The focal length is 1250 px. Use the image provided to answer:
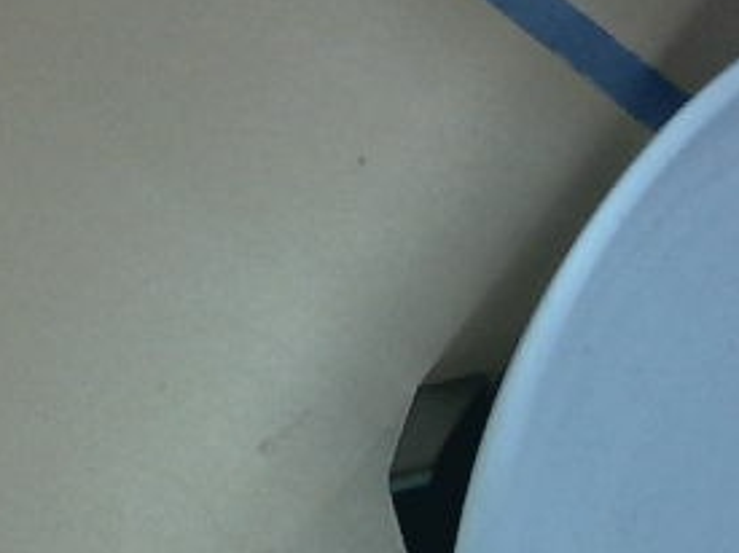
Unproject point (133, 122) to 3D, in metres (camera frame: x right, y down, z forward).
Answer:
(-0.050, -0.033, 0.266)

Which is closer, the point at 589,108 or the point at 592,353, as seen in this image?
the point at 592,353

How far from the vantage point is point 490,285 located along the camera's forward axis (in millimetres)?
263

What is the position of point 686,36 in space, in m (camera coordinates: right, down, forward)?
(0.064, -0.048, 0.254)

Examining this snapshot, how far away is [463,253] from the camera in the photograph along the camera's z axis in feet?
0.862

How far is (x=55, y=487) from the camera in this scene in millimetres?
276

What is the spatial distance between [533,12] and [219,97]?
67 mm

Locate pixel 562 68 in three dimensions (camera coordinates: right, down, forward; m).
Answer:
(0.039, -0.042, 0.257)

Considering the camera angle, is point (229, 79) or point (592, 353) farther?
point (229, 79)

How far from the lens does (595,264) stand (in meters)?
0.172

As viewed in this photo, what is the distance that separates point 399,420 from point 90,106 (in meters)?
0.094

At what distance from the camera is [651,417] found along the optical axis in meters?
0.178

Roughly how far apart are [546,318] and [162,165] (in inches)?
4.78

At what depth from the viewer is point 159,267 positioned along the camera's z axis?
0.269 m

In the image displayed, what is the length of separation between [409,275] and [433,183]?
2.0 centimetres

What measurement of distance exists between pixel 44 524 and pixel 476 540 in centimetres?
14.8

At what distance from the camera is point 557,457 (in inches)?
6.73

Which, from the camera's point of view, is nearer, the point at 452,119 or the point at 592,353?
the point at 592,353

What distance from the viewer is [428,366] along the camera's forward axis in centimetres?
26.6

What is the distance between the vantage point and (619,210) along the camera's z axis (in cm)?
17.2

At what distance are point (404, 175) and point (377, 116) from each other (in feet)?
0.044
